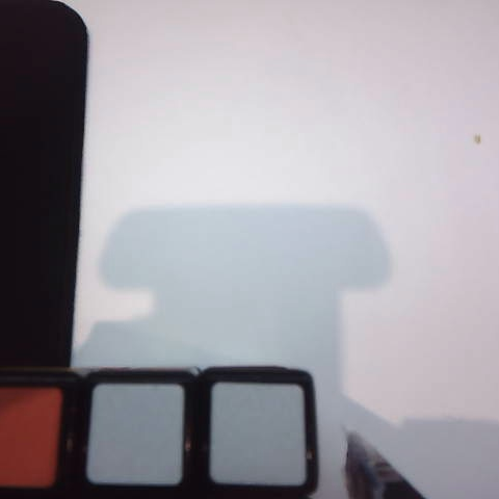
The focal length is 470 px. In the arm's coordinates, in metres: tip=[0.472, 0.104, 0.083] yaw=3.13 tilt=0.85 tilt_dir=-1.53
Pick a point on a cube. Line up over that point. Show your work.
Cube: pixel (141, 430)
Where the gripper would land: (160, 432)
Gap right in the picture ~ -0.001 m
Gap up in the picture ~ 0.002 m
Picture right, in the arm's axes = (cos(yaw), sin(yaw)) = (cos(3.13), sin(3.13)) = (-1.000, 0.012)
Picture up, in the arm's axes = (-sin(yaw), cos(yaw)) = (-0.012, -1.000)
Move = gap right * picture right + gap up * picture up = -0.001 * (-1.000, 0.012) + 0.002 * (-0.012, -1.000) = (0.001, -0.002) m
Target = tip + move = (0.472, 0.104) + (0.001, -0.002) = (0.473, 0.102) m
Distance to move = sqrt(0.001**2 + (-0.002)**2) = 0.002 m
Lined up before the move (within 0.02 m)? 0.002 < 0.02, so yes
